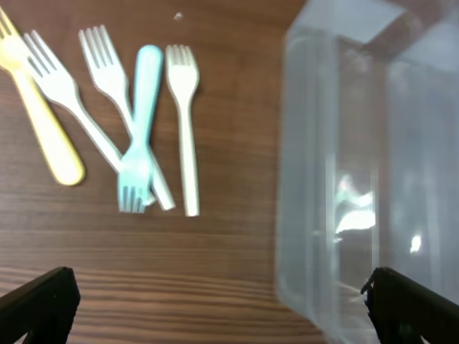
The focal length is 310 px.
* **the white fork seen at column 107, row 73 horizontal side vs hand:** Left.
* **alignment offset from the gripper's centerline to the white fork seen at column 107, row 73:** Left by 4.2 inches, then up by 1.2 inches.
